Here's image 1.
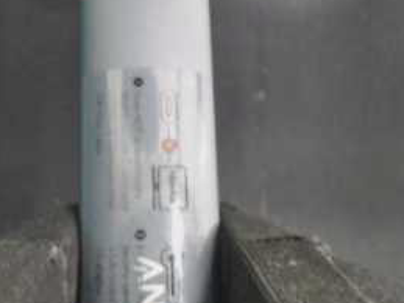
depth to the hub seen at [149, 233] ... 0.142m
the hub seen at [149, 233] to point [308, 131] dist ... 0.118m
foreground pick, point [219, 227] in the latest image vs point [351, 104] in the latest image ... Point [219, 227] in the latest image
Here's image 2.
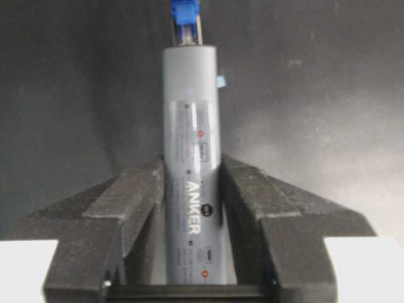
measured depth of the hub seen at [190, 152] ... 0.148m
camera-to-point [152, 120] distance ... 0.262m
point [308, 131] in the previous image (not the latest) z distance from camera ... 0.254m
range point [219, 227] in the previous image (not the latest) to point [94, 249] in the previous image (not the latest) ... 0.019m
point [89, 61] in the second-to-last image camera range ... 0.153m
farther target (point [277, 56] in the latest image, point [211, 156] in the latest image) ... Point [277, 56] in the latest image
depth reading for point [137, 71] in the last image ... 0.260m
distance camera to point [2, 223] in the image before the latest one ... 0.243m
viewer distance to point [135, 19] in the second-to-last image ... 0.150m
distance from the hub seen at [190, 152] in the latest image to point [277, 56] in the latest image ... 0.130m
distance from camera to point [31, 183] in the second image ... 0.274m
